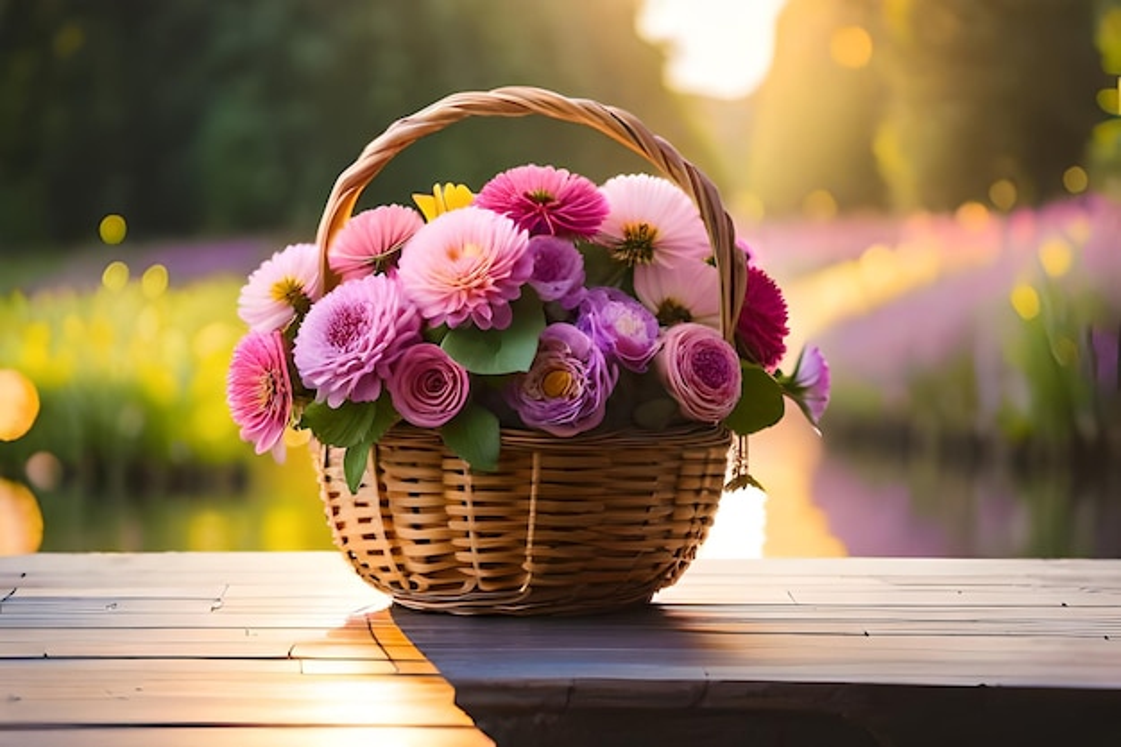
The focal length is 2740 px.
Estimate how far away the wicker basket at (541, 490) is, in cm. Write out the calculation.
Opposite edges: (531, 87), (531, 613)
Physical size ≈ 35.2 cm
Apparent size = 613 - 87 = 526 px
Distance from the camera = focal length * physical size / apparent size = 2740 * 35.2 / 526 = 183.4 cm
